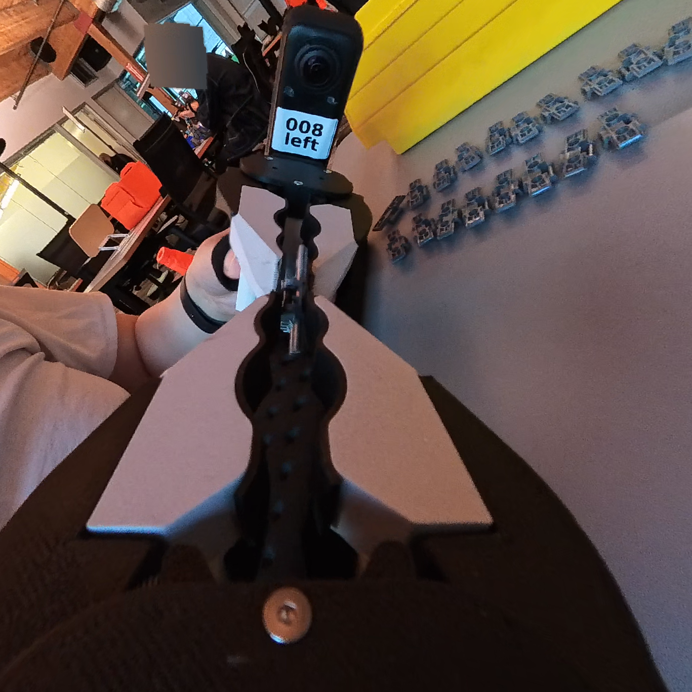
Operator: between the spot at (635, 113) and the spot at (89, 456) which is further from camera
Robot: The spot at (635, 113).
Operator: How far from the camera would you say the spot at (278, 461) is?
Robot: About 9.0 inches.
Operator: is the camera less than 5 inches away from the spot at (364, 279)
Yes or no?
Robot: No.
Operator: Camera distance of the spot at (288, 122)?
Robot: About 9.9 inches.
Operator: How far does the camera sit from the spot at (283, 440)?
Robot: About 9.3 inches.
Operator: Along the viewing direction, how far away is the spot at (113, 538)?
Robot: About 2.4 inches.
